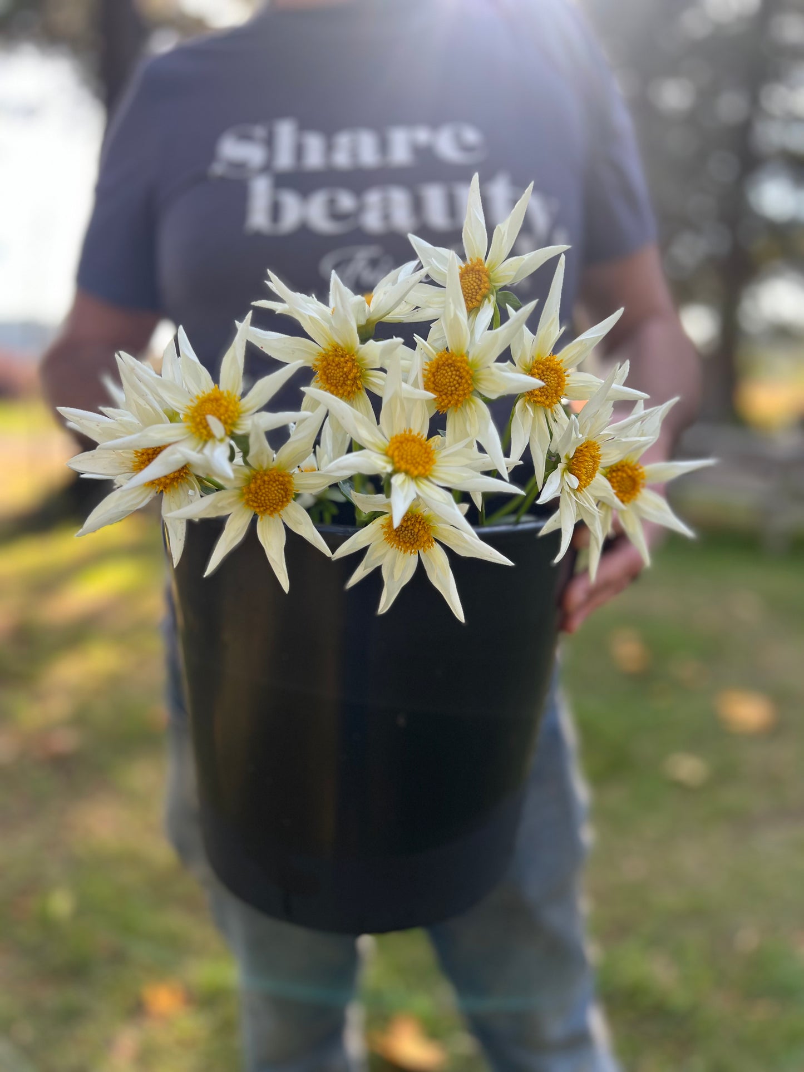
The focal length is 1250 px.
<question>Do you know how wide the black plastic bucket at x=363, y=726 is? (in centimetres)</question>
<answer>30.2 centimeters</answer>
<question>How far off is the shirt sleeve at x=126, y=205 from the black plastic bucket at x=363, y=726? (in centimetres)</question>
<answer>65.4 centimeters</answer>
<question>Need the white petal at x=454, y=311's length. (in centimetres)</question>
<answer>5.9 centimeters</answer>
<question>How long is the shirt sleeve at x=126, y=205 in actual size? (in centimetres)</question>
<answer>24.3 centimeters</answer>
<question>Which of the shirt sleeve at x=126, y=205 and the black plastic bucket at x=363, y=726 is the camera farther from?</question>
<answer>the shirt sleeve</answer>
